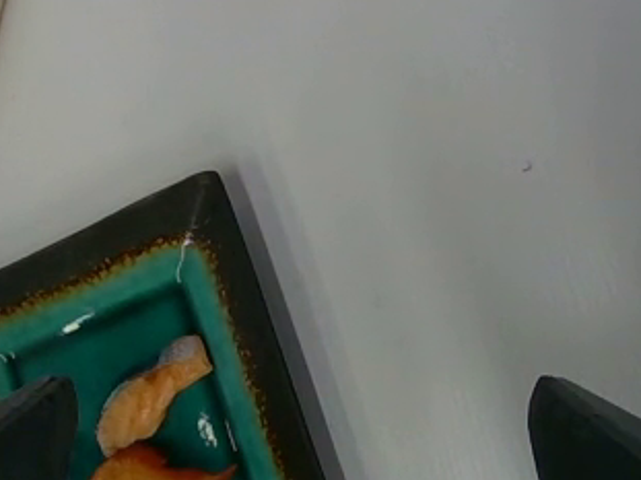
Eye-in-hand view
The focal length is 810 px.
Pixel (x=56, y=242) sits 16.2 inches from the camera.
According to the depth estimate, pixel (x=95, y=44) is 17.4 inches from the camera.
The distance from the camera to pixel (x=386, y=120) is 14.9 inches.
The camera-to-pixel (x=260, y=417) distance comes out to 14.7 inches.
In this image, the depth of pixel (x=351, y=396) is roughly 14.7 inches.
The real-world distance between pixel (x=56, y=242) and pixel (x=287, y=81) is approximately 5.6 inches.
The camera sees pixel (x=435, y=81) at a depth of 14.6 inches.
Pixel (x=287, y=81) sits 15.7 inches from the camera.
